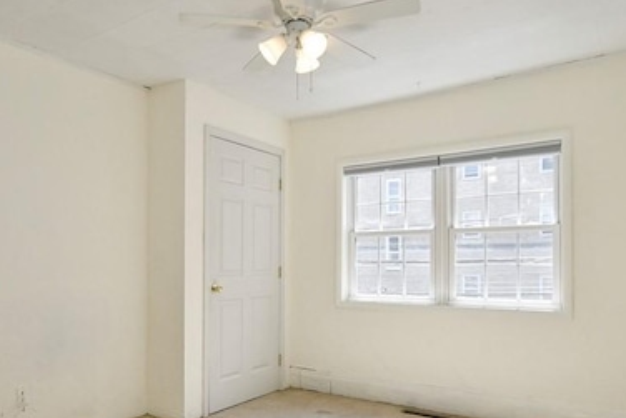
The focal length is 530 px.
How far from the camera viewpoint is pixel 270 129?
4.69m

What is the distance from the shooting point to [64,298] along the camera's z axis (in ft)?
10.8

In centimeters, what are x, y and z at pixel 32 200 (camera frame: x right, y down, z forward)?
(-176, -5, 316)

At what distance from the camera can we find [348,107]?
180 inches

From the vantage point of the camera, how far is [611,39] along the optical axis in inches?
134

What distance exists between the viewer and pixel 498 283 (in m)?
4.00

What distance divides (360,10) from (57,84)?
2100 millimetres

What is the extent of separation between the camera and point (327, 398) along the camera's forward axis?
14.1 feet

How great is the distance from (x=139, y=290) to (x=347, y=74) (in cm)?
218

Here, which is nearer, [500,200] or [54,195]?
[54,195]

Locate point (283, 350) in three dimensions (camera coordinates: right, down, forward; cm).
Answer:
(-27, 129, 469)

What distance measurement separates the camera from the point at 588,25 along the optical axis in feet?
10.6

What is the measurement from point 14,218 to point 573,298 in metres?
3.63

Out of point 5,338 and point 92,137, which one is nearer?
point 5,338

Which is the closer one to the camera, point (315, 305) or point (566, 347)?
point (566, 347)

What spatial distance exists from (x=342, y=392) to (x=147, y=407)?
164cm

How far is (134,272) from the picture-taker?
381 centimetres

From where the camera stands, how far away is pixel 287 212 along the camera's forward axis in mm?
4835

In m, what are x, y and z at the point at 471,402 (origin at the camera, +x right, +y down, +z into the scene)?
(1.16, 1.43, 3.90)

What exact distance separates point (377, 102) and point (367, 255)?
1.27 m

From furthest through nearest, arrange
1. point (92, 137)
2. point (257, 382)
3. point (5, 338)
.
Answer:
point (257, 382), point (92, 137), point (5, 338)

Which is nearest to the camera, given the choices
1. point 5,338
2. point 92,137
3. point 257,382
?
point 5,338

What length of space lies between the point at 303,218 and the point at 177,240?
1382 mm
